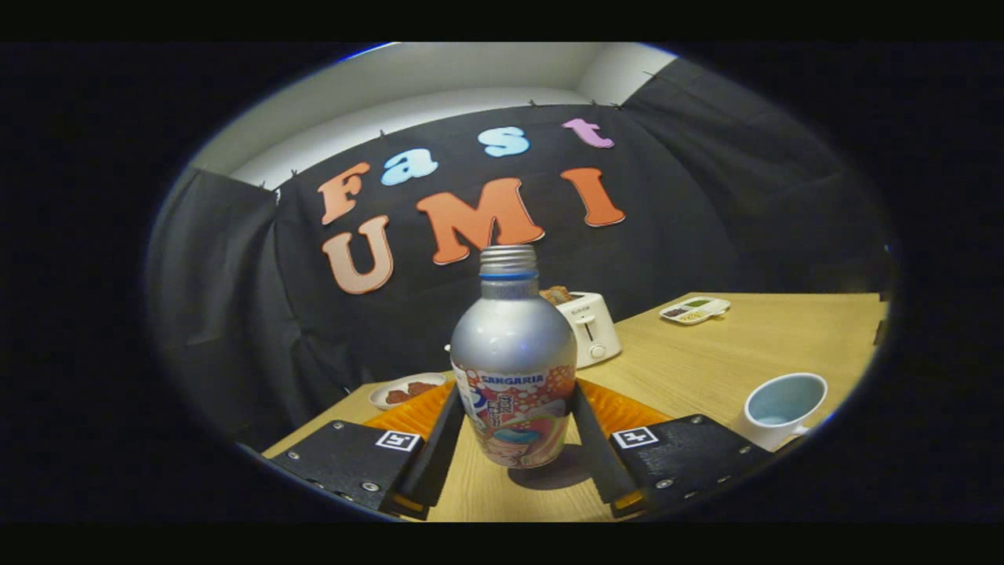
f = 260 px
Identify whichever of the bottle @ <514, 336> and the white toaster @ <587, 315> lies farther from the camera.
The white toaster
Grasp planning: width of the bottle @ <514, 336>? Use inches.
~2.3 inches
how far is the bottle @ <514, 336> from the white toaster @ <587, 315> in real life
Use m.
~0.380 meters
